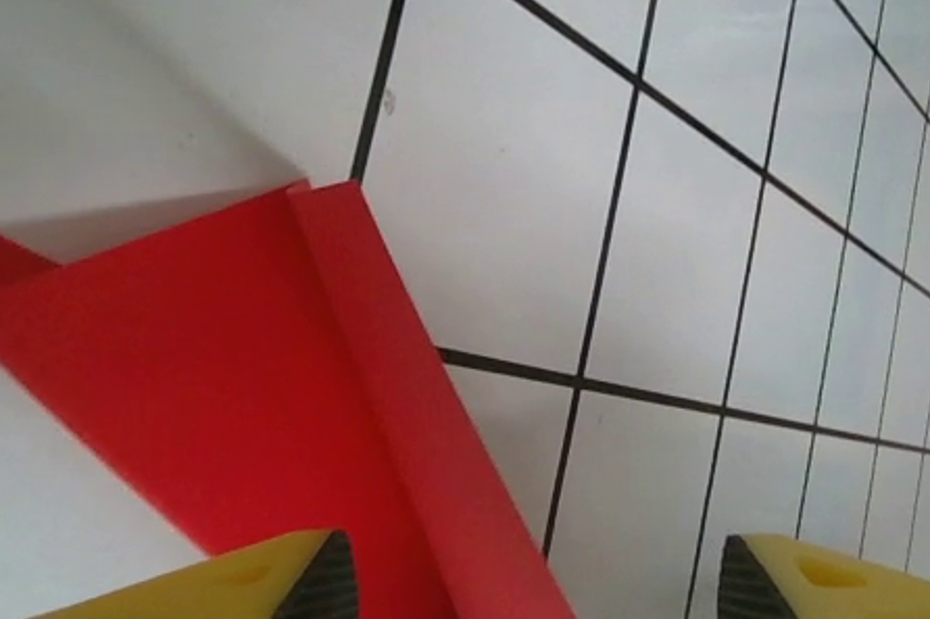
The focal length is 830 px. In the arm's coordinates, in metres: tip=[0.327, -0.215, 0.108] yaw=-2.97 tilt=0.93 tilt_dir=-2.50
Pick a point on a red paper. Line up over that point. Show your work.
Red paper: at (240, 357)
Spot straight below the gripper: (140, 418)
Offset right in the image ≈ 0.021 m
Offset up in the image ≈ 0.009 m
Image right, in the arm's axes = (cos(yaw), sin(yaw)) = (cos(-2.97), sin(-2.97)) = (-0.985, -0.171)
Image up, in the arm's axes = (-sin(yaw), cos(yaw)) = (0.171, -0.985)
Move = offset right × image right + offset up × image up = 0.021 × (-0.985, -0.171) + 0.009 × (0.171, -0.985) = (-0.019, -0.012) m
New position = tip + move = (0.327, -0.215) + (-0.019, -0.012) = (0.308, -0.227) m
Distance to move = √((-0.019)² + (-0.012)²) = 0.022 m
Lined up before the move (within 0.02 m)? 0.022 ≥ 0.02, so no
